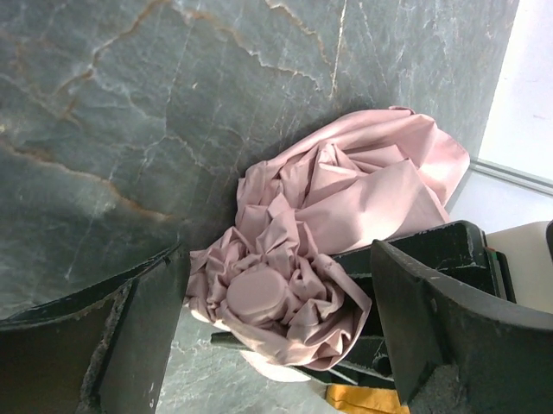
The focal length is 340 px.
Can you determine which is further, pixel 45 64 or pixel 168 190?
pixel 168 190

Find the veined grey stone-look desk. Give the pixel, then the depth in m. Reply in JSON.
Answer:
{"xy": [130, 103], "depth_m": 0.106}

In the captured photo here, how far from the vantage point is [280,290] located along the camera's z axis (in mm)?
126

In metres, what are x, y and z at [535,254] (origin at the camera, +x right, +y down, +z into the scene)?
(0.109, 0.020, 0.144)

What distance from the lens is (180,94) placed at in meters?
0.118

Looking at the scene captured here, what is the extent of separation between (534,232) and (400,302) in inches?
3.29

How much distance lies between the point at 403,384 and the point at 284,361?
42mm

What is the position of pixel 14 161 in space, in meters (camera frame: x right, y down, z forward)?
(-0.070, -0.012, 0.088)

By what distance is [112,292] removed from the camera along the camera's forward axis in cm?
9.0

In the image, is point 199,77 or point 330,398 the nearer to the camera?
point 199,77

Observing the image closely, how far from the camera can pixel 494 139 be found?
0.782 m

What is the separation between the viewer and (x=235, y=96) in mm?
139

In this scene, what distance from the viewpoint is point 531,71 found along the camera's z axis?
59.0 centimetres

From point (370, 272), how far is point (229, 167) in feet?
0.268

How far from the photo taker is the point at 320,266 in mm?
134

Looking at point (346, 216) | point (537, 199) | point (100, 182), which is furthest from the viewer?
point (537, 199)

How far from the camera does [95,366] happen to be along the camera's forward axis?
77 mm
